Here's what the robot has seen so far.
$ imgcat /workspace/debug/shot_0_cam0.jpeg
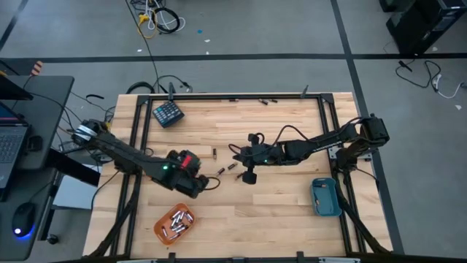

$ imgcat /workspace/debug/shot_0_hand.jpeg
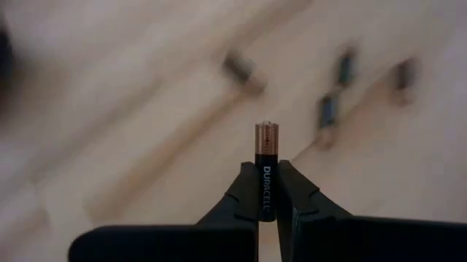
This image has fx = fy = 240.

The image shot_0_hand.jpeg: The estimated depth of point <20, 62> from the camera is 0.253 m.
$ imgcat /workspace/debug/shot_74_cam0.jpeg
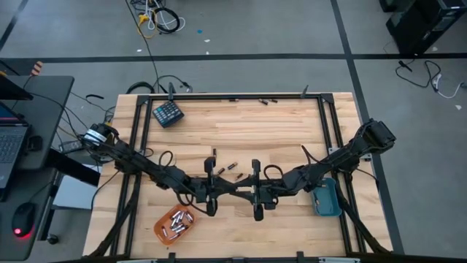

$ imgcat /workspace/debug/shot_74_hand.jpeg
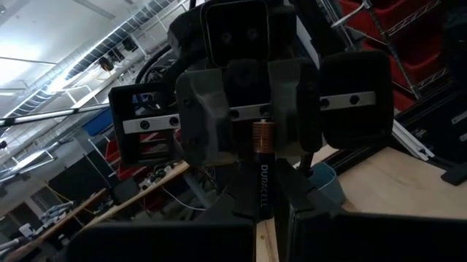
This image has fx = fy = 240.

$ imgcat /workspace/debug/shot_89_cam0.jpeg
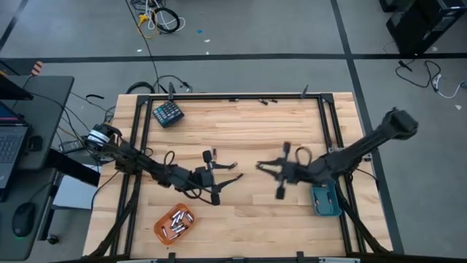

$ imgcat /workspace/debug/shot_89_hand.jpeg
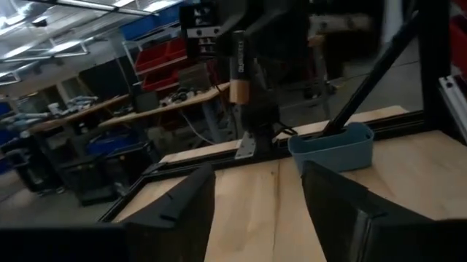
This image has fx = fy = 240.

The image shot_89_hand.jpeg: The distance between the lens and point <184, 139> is 3.638 m.
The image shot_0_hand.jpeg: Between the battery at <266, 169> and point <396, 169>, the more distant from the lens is point <396, 169>.
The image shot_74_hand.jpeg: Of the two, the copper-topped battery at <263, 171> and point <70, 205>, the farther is point <70, 205>.
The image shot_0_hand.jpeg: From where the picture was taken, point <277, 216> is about 0.076 m away.
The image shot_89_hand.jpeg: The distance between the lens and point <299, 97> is 3.320 m.
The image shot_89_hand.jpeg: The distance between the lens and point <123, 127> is 3.359 m.
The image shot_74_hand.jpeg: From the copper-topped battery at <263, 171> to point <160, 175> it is 2.722 m.
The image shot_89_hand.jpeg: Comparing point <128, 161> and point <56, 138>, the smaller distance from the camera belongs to point <128, 161>.
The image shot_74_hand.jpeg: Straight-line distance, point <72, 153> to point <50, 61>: 1.509 m.
